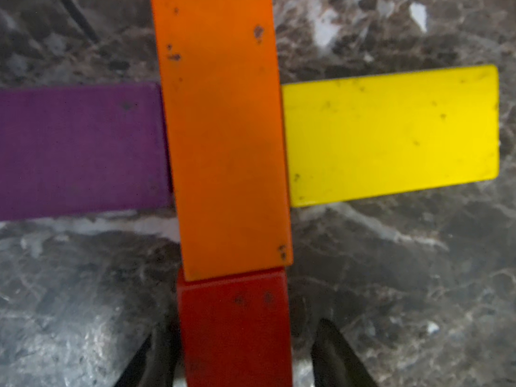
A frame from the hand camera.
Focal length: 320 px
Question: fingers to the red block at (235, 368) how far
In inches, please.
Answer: Roughly 0.5 inches.

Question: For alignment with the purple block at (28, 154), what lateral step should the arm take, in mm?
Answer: Left: 49 millimeters.

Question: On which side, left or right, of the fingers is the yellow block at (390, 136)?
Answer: Right.

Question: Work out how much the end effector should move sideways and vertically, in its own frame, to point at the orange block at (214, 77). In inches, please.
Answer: Left: 0.2 inches / up: 2.7 inches.

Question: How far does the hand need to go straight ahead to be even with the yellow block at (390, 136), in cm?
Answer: Roughly 1.4 centimeters.

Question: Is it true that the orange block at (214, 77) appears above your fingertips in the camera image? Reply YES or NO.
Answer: YES.

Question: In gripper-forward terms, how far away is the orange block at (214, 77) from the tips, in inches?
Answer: Roughly 0.6 inches.

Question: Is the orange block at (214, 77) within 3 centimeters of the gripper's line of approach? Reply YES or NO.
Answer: NO.

